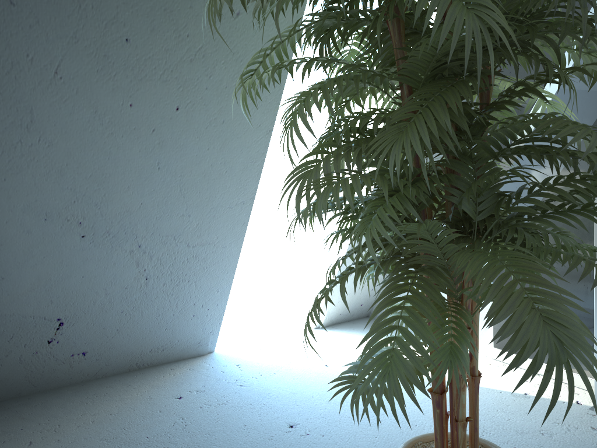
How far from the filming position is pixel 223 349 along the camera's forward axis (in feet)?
9.75

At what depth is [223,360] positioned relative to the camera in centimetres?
280

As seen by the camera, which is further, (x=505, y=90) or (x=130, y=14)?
(x=130, y=14)

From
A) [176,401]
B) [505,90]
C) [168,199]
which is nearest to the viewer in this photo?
[505,90]

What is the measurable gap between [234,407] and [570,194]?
65.5 inches

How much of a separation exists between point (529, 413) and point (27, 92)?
6.95 ft

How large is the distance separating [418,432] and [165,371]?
1.36 m

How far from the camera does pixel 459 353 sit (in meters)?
1.03

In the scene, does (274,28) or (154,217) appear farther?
(154,217)

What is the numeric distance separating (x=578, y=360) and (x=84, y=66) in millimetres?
2241

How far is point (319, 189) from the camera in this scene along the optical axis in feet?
3.13

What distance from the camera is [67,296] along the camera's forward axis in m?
2.17

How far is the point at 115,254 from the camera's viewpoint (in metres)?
2.14

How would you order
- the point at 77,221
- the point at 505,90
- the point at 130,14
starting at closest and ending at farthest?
the point at 505,90 → the point at 130,14 → the point at 77,221

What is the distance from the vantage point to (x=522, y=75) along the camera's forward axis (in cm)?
233

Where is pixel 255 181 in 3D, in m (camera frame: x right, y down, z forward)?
(-0.18, -0.18, 2.22)

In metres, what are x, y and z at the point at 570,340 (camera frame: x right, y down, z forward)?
(0.39, 0.17, 0.75)

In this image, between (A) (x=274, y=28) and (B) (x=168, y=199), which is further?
(B) (x=168, y=199)

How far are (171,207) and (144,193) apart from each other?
14 cm

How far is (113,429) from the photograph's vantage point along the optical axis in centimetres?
207

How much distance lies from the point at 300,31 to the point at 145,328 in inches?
70.3

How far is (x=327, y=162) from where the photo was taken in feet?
3.32

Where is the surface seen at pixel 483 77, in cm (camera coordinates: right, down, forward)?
(38, -30, 106)
